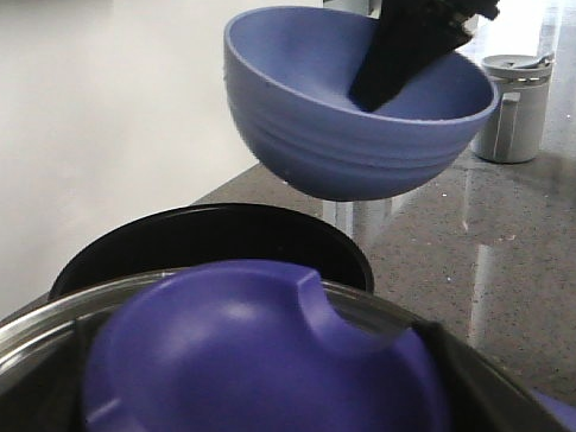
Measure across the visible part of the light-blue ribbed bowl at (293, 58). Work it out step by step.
True span ≈ 12.6 cm
Opposite edges: (224, 59), (457, 154)
Span in pixels = √((457 − 224)² + (154 − 59)²) = 252 px
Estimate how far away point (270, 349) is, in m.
0.108
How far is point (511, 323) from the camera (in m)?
0.486
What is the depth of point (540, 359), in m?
0.449
